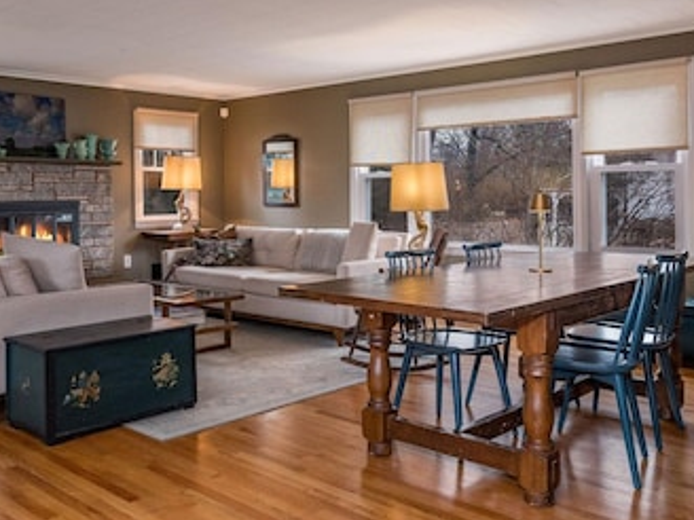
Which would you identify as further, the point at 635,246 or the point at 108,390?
the point at 635,246

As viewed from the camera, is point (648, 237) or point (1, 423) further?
point (648, 237)

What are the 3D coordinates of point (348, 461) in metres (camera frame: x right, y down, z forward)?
(0.00, 0.89, 3.42)

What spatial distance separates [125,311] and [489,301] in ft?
7.63

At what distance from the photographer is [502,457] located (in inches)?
123

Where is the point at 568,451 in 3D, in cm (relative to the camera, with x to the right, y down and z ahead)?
(101, 87, 362)

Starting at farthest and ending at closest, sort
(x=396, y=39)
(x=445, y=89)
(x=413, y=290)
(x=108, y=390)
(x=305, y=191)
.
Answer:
(x=305, y=191), (x=445, y=89), (x=396, y=39), (x=108, y=390), (x=413, y=290)

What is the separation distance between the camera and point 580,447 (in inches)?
145

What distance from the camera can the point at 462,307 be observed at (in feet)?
8.84

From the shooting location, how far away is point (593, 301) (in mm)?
3269

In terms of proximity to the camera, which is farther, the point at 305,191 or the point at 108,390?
the point at 305,191

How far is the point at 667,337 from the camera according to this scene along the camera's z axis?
12.2 ft

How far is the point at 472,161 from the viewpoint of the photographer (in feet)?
22.9

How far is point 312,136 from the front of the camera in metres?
8.09

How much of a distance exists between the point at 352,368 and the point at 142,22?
2.78 metres

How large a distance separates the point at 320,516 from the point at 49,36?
14.1ft

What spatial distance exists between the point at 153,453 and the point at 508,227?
4.22 metres

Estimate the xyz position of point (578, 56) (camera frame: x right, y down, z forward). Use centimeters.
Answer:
(187, -166, 608)

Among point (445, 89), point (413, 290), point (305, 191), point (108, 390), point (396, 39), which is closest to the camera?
point (413, 290)

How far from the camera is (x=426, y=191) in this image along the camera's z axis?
464 cm

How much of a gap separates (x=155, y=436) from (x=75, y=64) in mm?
4263

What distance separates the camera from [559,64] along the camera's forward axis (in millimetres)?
6182

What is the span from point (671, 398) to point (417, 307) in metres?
1.87
